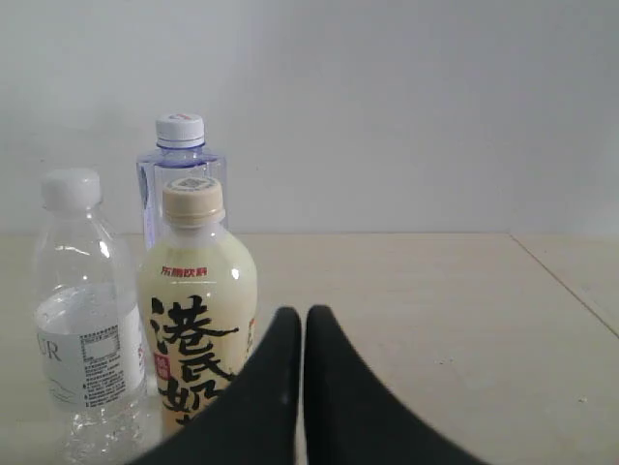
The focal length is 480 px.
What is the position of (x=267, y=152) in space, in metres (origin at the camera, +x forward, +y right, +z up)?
(0.649, -0.056, 0.082)

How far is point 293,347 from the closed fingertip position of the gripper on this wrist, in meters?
0.026

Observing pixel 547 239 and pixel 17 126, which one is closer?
pixel 17 126

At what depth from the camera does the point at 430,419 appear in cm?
37.4

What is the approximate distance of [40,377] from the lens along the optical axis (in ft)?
1.330

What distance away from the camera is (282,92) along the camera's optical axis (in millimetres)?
617

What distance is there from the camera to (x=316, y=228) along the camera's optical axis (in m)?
0.699

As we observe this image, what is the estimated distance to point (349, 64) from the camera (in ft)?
1.994

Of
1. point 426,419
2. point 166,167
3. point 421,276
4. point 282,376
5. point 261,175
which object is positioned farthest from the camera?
point 261,175

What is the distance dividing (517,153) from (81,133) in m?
0.588

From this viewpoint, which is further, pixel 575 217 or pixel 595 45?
pixel 575 217

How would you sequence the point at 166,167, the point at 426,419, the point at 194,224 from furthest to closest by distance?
1. the point at 426,419
2. the point at 166,167
3. the point at 194,224

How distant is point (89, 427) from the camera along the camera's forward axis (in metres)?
0.324

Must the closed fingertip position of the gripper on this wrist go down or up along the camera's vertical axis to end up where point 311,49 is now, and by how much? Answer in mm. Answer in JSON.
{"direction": "up", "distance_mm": 235}

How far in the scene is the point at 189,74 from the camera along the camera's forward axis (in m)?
0.603

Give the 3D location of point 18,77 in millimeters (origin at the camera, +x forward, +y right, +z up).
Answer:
(594, -357, 167)

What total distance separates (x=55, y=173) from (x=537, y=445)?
1.240 feet

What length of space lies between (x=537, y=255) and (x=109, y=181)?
0.588 metres

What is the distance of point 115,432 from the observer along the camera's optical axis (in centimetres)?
34.3

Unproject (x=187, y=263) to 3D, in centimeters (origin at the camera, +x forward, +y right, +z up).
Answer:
(21.4, -5.4, -2.2)

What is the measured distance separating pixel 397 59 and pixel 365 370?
576 mm

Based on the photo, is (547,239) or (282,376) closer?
(282,376)

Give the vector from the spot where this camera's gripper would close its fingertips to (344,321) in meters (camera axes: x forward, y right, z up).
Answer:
(0.373, 0.038, -0.080)

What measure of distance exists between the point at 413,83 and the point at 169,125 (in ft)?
1.299

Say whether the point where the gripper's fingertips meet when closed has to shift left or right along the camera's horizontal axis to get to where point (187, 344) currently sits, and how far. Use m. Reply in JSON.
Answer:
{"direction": "left", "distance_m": 0.055}

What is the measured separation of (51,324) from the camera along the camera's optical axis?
0.920ft

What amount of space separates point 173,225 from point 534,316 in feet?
1.426
